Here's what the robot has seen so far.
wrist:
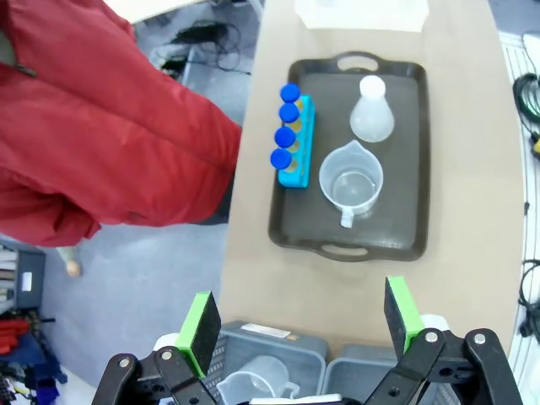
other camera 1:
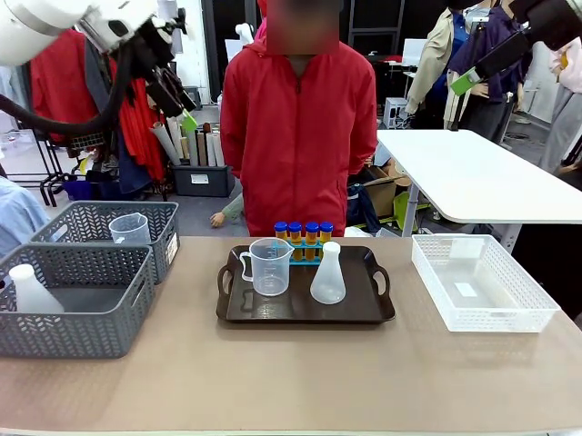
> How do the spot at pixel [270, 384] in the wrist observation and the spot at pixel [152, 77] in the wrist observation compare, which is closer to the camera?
the spot at pixel [270, 384] in the wrist observation
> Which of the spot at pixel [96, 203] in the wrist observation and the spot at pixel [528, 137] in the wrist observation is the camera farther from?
the spot at pixel [528, 137] in the wrist observation
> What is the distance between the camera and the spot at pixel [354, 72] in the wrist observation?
~23.1 in
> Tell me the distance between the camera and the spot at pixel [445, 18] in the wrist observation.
~21.4 in
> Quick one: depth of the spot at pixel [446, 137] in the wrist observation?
~20.5 in
